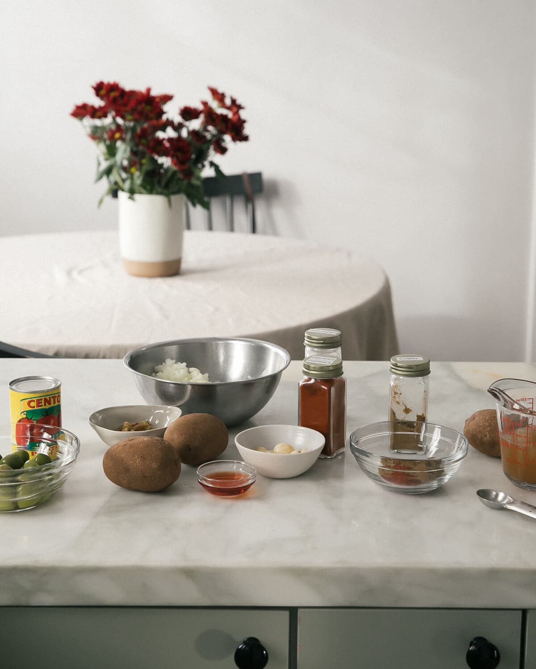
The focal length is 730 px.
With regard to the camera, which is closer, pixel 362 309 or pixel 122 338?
pixel 122 338

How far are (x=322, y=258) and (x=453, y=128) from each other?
1.49 metres

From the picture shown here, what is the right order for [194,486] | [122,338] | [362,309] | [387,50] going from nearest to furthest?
1. [194,486]
2. [122,338]
3. [362,309]
4. [387,50]

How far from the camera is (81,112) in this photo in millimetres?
1921

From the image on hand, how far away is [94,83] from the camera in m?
3.74

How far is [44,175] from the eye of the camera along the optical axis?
3727mm

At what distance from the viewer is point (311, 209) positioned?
376 cm

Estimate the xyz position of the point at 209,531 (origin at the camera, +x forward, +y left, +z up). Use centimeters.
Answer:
(76, 6, -21)

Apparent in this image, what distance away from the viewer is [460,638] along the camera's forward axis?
734mm

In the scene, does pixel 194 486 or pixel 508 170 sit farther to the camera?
pixel 508 170

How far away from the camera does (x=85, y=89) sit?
144 inches

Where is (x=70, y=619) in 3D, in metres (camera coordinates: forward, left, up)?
(0.74, 0.20, -0.29)

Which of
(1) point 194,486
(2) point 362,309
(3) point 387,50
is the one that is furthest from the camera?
(3) point 387,50

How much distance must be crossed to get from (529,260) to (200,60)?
195 centimetres

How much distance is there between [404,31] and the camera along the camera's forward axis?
352 centimetres

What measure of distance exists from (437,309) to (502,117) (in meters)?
1.00

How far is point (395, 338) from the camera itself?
2357 mm

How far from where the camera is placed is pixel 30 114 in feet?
12.0

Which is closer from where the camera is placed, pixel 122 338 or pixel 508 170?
pixel 122 338

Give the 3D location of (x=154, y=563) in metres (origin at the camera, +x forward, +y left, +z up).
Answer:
(0.70, 0.11, -0.22)

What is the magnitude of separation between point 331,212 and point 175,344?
107 inches

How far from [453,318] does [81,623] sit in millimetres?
3348

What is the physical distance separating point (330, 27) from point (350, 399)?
2845 millimetres
